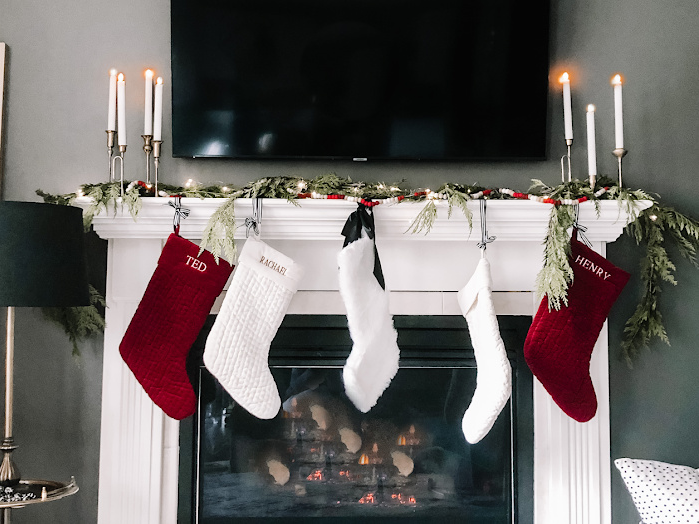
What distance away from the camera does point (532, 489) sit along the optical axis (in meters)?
1.84

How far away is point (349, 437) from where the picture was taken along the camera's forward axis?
1.89m

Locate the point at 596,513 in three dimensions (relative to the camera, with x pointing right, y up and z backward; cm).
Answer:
(72, -73, -180)

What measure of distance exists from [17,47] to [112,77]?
375 mm

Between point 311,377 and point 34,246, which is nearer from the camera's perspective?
point 34,246

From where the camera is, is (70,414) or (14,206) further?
(70,414)

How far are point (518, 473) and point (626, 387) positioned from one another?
416 mm

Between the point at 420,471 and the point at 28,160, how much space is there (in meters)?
1.52

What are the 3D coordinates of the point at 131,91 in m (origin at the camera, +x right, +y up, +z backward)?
(-0.66, 0.52, -1.88)

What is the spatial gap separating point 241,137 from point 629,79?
1.21 m

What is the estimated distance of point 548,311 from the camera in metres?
1.65

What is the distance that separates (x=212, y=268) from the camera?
1.63 meters

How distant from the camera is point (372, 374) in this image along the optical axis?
163cm

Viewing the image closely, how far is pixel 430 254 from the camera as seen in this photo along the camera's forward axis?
1.81 meters

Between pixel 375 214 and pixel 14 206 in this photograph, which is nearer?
pixel 14 206

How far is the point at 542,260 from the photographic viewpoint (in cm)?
180

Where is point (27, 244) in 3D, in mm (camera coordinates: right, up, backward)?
(-743, 40, -1426)

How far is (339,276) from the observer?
159 cm

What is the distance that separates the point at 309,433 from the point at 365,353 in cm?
44

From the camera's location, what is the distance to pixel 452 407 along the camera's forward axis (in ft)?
6.21

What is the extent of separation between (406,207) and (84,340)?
3.35 ft
